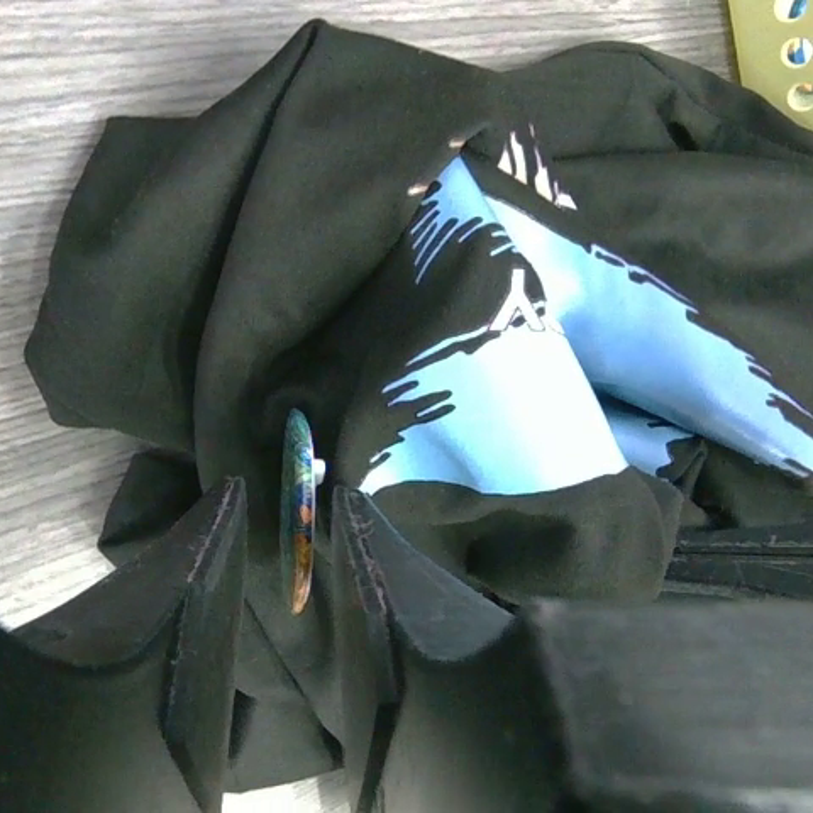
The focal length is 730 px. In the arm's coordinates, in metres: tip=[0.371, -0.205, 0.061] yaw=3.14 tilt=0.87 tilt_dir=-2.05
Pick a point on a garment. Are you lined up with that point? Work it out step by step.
Garment: at (613, 314)
Spot straight below the gripper: (282, 498)
Gap right in the image ≈ 0.086 m
Gap up in the image ≈ 0.037 m
Image right, in the arm's axes = (cos(yaw), sin(yaw)) = (cos(3.14), sin(3.14)) = (-1.000, 0.002)
Image up, in the arm's axes = (-sin(yaw), cos(yaw)) = (-0.002, -1.000)
Move = gap right * image right + gap up * image up = 0.086 * (-1.000, 0.002) + 0.037 * (-0.002, -1.000) = (-0.086, -0.037) m
New position = tip + move = (0.371, -0.205) + (-0.086, -0.037) = (0.285, -0.242) m
Distance to move = sqrt((-0.086)^2 + (-0.037)^2) = 0.094 m
Lined up (within 0.02 m)? 0.094 >= 0.02, so no
